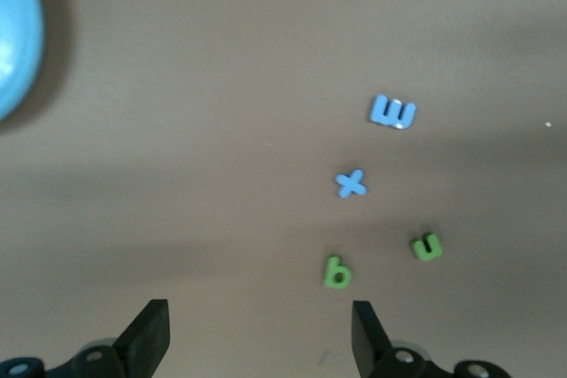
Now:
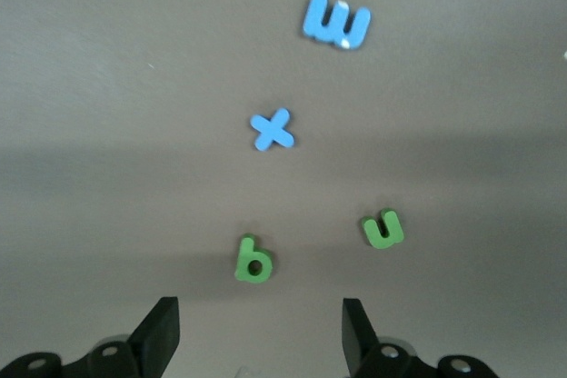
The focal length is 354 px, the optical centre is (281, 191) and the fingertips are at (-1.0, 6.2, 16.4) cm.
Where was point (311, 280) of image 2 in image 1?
[377, 285]
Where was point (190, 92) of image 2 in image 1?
[293, 160]
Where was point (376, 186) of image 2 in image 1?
[421, 218]
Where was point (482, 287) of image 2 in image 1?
[500, 288]
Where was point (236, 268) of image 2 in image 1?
[325, 278]
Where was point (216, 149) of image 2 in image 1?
[311, 197]
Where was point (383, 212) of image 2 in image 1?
[427, 235]
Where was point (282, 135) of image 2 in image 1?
[357, 187]
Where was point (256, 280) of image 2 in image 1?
[339, 286]
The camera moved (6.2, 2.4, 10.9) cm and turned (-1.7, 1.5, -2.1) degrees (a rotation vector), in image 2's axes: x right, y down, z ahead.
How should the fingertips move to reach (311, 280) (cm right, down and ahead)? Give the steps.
Same point in image 1: (377, 285)
Lens distortion: small
Without the rotation = (377, 285) rotated by (1.7, -1.5, 2.1) degrees = (363, 276)
Shift in x = 363 - 311 = 52 px
Pixels from centre = 363 - 281 = 82 px
Depth = (focal length * move right - pixels from centre * move ahead) / shift = (354 * 6.2 - 82 * 10.9) / 52 = (2194.8 - 893.8) / 52 = 1301 / 52 = 25.0 cm
Right of the camera = (x - centre x) * depth / focal length = (311 - 281) * 25.0 / 354 = 2.1 cm
Down from the camera = (y - centre y) * depth / focal length = (280 - 191) * 25.0 / 354 = 6.3 cm
Offset = (right, down, depth) - fingertips = (2.1, 6.3, 25.0) - (-1.0, 6.2, 16.4) = (3.1, 0.1, 8.6) cm
Would the fingertips close on that exact spot? no
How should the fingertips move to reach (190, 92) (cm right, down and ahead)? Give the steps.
Same point in image 1: (293, 160)
Lens distortion: small
Without the rotation = (293, 160) rotated by (1.7, -1.5, 2.1) degrees = (285, 150)
Shift in x = 285 - 190 = 95 px
Pixels from centre = 285 - 281 = 4 px
Depth = (focal length * move right - pixels from centre * move ahead) / shift = (354 * 6.2 - 4 * 10.9) / 95 = (2194.8 - 43.6) / 95 = 2151.2 / 95 = 22.6 cm
Right of the camera = (x - centre x) * depth / focal length = (190 - 281) * 22.6 / 354 = -5.8 cm
Down from the camera = (y - centre y) * depth / focal length = (92 - 191) * 22.6 / 354 = -6.3 cm
Offset = (right, down, depth) - fingertips = (-5.8, -6.3, 22.6) - (-1.0, 6.2, 16.4) = (-4.8, -12.5, 6.2) cm
Would the fingertips close on that exact spot? no
